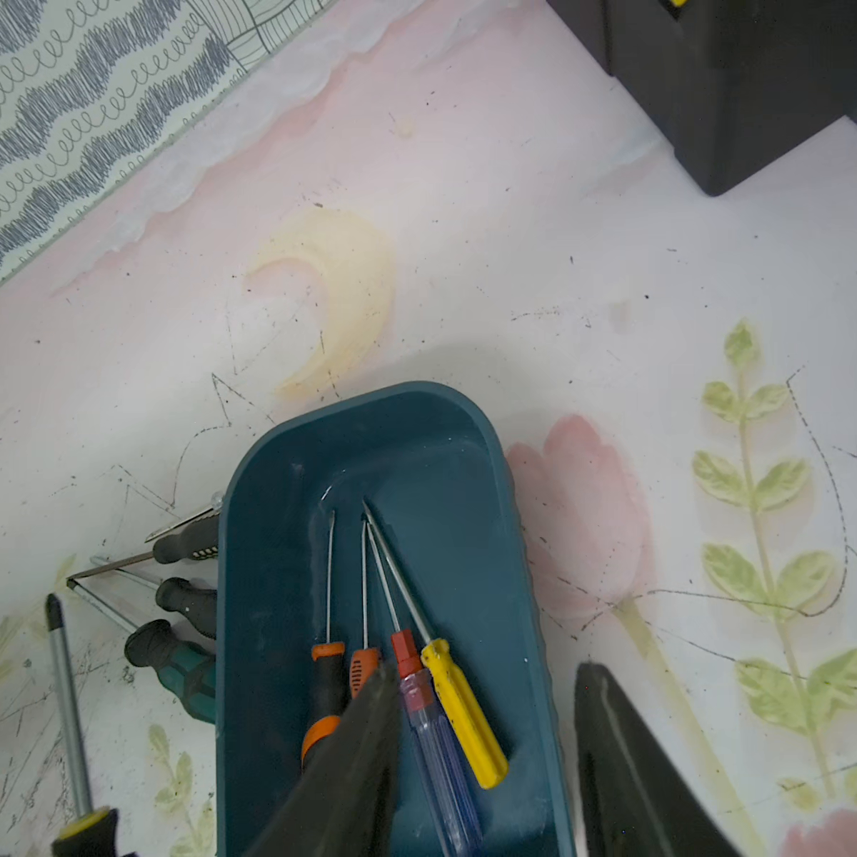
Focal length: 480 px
The gap between the jaw tips and the yellow plastic-handled screwdriver at 481,748 is about 17.7 centimetres.
The gap between the jaw tips and the teal-handled screwdriver at 181,662 is about 28.5 centimetres.
